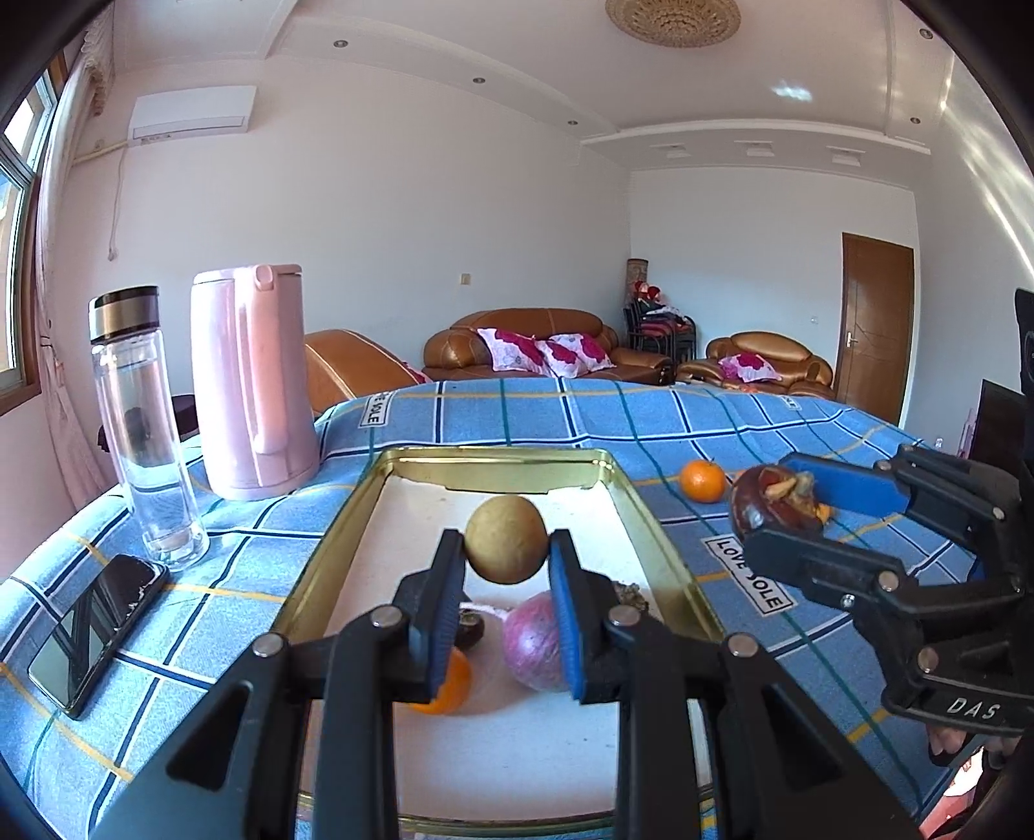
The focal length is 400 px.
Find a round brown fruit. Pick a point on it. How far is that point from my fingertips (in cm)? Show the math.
Where the fingertips would meet: at (504, 545), depth ≈ 13.1 cm
Round brown fruit: at (506, 539), depth ≈ 10.8 cm
Forward = object depth - fingertip depth = 10.8 - 13.1 = -2.3 cm
Right of the fingertips ≈ 0.1 cm
Down from the fingertips ≈ -0.8 cm
Distance = √(forward² + right² + down²) = √((-2.3)² + 0.1² + (-0.8)²) = 2.4 cm
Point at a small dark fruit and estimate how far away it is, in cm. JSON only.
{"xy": [470, 630], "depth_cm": 17.8}
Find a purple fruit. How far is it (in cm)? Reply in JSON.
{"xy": [530, 640], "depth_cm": 14.9}
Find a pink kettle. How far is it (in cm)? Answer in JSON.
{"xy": [248, 381], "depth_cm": 28.7}
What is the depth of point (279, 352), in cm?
27.5
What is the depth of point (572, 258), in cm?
361.6
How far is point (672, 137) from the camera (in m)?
2.79
